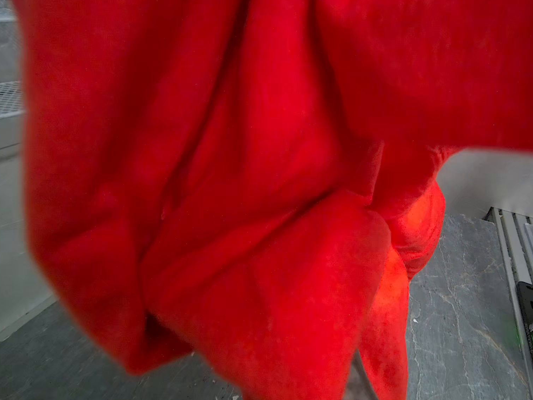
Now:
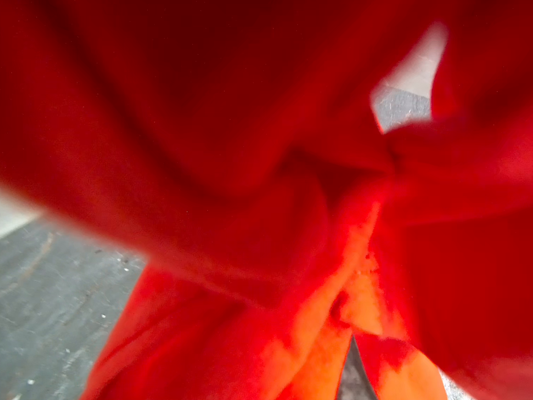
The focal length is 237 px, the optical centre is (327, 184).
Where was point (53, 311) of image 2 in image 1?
out of view
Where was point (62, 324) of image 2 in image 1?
out of view
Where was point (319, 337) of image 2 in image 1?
moved
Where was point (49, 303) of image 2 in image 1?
out of view
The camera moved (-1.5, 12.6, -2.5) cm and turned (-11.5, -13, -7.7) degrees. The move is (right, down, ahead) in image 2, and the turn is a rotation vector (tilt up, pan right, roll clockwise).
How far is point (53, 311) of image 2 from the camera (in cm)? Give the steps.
Match in image 1: out of view, so can't triangulate
Depth by eye ≈ 30.8 cm
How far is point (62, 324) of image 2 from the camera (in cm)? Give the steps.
Match in image 1: out of view, so can't triangulate
Depth by eye ≈ 29.7 cm
